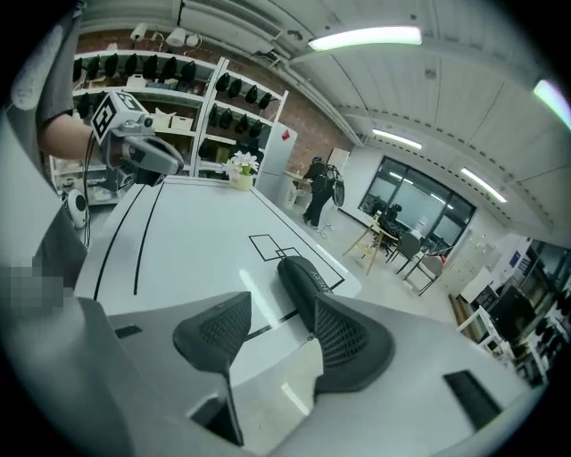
case pixel - (303, 278)
distance the point at (362, 155) to the point at (177, 124) - 5.29 metres.
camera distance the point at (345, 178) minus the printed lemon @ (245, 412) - No printed lemon in view.
depth of the point at (311, 105) - 2.53 metres.
